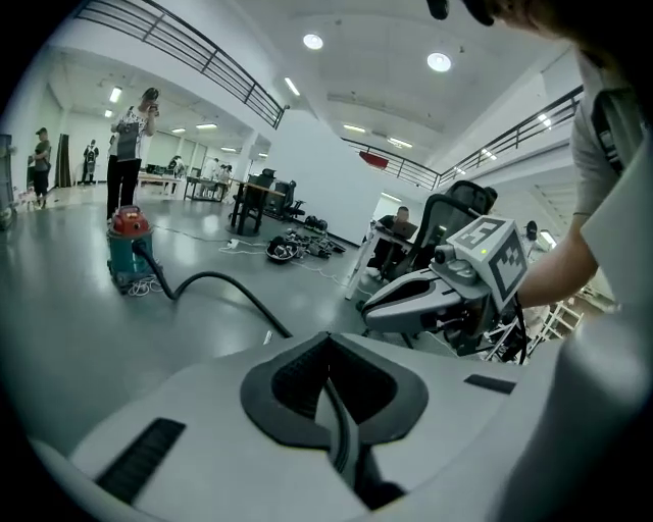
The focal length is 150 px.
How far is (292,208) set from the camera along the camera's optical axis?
3.996 m

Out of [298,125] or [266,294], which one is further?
[298,125]

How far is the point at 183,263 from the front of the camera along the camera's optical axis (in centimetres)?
102.6

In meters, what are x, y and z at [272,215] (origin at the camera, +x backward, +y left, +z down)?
(-4.180, 1.516, -1.205)

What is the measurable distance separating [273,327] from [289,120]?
19.052 feet

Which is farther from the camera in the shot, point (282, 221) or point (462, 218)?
point (282, 221)

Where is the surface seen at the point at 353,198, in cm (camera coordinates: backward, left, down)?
(-423.5, -78.3, -171.7)

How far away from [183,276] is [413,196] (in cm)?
648.2

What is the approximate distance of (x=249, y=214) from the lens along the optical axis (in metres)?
2.827

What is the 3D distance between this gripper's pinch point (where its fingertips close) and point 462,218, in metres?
1.001

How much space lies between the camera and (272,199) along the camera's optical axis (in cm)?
402.7

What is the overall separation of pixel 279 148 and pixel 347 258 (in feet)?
13.648

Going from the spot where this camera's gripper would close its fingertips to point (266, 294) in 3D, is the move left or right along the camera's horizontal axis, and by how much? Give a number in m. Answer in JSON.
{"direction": "left", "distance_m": 0.474}

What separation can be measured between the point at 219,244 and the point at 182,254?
19.78 inches

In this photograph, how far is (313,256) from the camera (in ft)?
7.851

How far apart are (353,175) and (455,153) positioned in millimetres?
4547

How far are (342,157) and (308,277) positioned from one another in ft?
12.948

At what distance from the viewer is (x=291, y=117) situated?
3.892m

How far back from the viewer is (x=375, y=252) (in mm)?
2412

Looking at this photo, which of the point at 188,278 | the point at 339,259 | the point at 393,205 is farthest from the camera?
the point at 393,205

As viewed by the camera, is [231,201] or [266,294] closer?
[266,294]

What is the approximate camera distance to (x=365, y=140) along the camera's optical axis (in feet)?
25.093

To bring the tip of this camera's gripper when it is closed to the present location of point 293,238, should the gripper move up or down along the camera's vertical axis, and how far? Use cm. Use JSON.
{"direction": "up", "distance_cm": 38.1}

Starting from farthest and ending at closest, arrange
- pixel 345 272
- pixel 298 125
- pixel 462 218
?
pixel 298 125 → pixel 345 272 → pixel 462 218

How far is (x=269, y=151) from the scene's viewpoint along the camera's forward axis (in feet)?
13.974

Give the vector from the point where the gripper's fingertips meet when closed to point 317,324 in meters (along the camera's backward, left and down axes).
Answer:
(-0.929, 0.068, 0.421)

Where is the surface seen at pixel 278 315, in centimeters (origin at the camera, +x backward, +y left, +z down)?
(-98.7, 32.8, 39.3)
